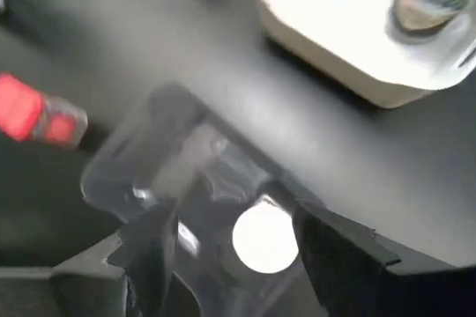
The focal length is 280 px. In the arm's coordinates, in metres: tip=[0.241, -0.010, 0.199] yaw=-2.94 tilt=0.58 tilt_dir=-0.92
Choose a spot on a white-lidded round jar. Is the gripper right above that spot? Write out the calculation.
White-lidded round jar: pixel (264, 238)
Going straight down, the gripper lands at: (259, 206)
Offset right in the picture ≈ 0.003 m
Offset up in the picture ≈ -0.021 m
Picture right, in the arm's axes = (cos(yaw), sin(yaw)) = (cos(-2.94), sin(-2.94)) = (-0.980, -0.200)
Picture up, in the arm's axes = (-sin(yaw), cos(yaw)) = (0.200, -0.980)
Move = offset right × picture right + offset up × picture up = 0.003 × (-0.980, -0.200) + (-0.021) × (0.200, -0.980) = (-0.007, 0.020) m
Goal = tip + move = (0.241, -0.010) + (-0.007, 0.020) = (0.234, 0.010) m
Length of the move = √((-0.007)² + 0.020²) = 0.021 m
Lined up (within 0.02 m)? 0.021 ≥ 0.02, so no
